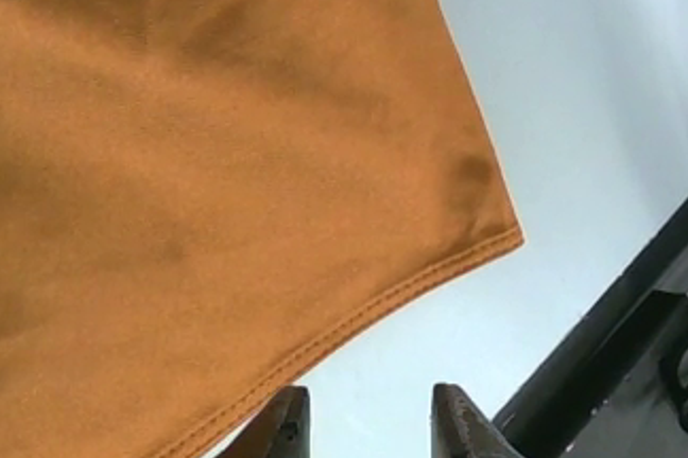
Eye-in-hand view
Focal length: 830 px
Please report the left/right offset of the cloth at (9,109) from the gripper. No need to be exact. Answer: 9 centimeters to the left or so.
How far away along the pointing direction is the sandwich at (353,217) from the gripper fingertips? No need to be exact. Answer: The camera can't see the sandwich from here.
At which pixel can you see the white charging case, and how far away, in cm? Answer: I'd need a view that shows the white charging case, and this one doesn't.
